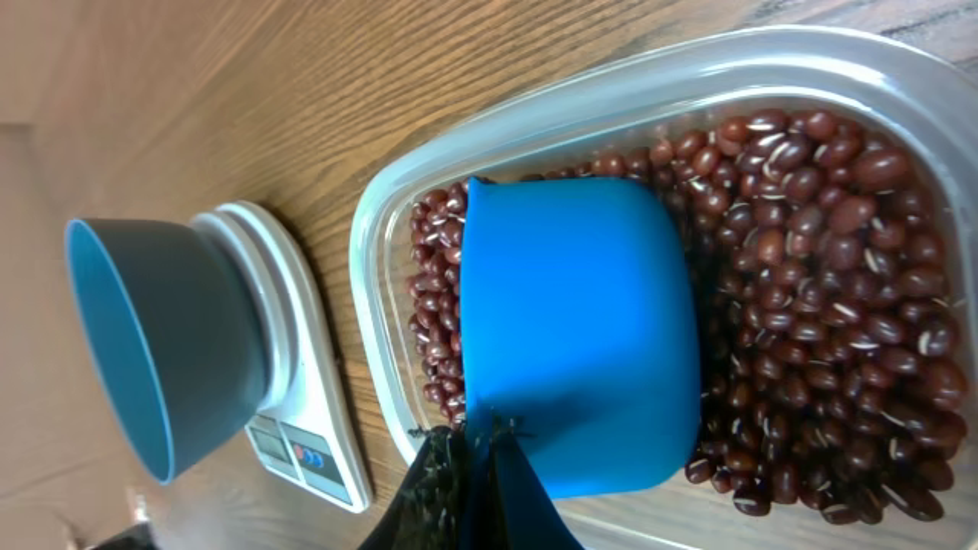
- Estimate the camera's range to the blue scoop at (582, 352).
- Approximately 10.1 cm.
- I need to point straight at the blue scoop at (582, 352). How much left/right, how much up/down?
- Right 2.0 cm, up 1.4 cm.
